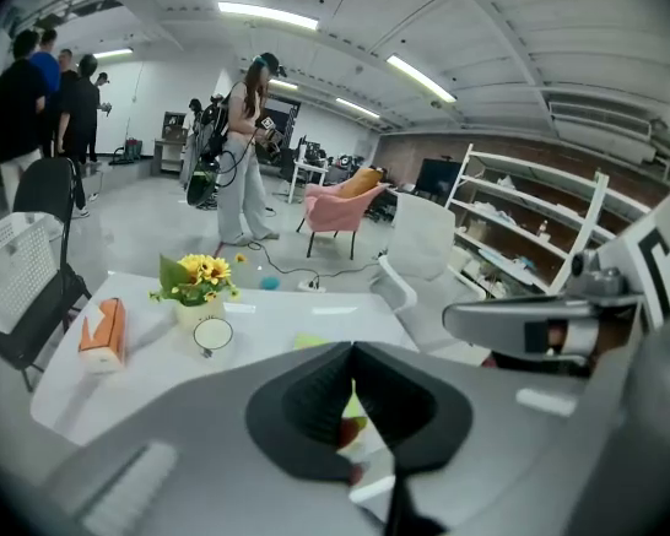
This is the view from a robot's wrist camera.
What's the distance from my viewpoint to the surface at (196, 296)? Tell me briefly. Along the camera's viewing axis, the surface at (196, 296) is 359 millimeters out.
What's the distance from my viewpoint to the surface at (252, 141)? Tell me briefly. Along the camera's viewing axis, the surface at (252, 141) is 1147 millimeters out.
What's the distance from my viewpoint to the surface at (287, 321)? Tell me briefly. Along the camera's viewing axis, the surface at (287, 321) is 527 millimeters out.
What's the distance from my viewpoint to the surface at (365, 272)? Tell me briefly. Along the camera's viewing axis, the surface at (365, 272) is 1803 millimeters out.
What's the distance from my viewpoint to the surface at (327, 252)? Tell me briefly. Along the camera's viewing axis, the surface at (327, 252) is 1964 millimeters out.
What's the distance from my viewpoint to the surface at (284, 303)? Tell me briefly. Along the camera's viewing axis, the surface at (284, 303) is 583 millimeters out.
